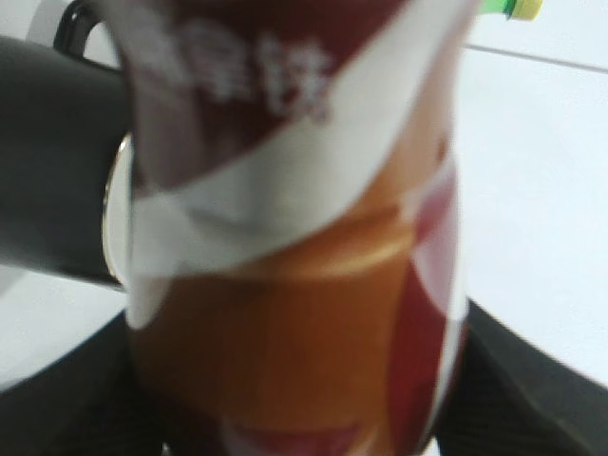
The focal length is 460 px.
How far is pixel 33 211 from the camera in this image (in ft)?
0.493

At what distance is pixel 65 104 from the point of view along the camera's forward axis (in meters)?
0.154

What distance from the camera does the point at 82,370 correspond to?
77 millimetres

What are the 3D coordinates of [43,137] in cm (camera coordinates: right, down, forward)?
(-8.4, -2.3, 15.0)

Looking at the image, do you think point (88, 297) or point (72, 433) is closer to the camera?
point (72, 433)

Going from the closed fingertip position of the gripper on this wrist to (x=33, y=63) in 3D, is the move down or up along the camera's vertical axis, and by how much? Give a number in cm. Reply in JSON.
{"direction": "up", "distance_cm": 7.7}

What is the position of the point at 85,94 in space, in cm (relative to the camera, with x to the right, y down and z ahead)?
(-7.3, -3.8, 15.6)

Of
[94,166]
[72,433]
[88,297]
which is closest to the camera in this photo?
[72,433]

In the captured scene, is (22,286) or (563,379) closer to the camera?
(563,379)

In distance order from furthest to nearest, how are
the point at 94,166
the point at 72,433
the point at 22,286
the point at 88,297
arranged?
1. the point at 88,297
2. the point at 22,286
3. the point at 94,166
4. the point at 72,433

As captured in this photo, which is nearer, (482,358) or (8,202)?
(482,358)

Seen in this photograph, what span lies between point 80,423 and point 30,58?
0.485 feet

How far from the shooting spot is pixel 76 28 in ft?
0.669

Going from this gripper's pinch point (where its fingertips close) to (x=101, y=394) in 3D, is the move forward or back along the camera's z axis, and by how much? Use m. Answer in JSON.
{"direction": "back", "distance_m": 0.049}

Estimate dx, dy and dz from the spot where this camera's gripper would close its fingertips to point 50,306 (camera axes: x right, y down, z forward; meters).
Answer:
(-0.137, 0.026, 0.134)

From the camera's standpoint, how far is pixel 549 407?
0.211 feet

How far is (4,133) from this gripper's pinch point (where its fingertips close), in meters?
0.112

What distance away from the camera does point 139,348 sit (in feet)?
0.259

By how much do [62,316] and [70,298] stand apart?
0.035 ft

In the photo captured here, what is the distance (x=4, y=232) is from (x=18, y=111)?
40 mm

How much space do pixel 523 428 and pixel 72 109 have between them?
15.1 cm

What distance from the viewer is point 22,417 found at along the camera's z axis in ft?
0.209

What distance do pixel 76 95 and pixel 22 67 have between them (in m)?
0.026

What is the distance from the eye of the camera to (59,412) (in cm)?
6.5

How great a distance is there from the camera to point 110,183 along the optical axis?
0.479 feet

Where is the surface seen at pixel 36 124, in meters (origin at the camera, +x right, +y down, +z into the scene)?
(-0.087, -0.028, 0.151)
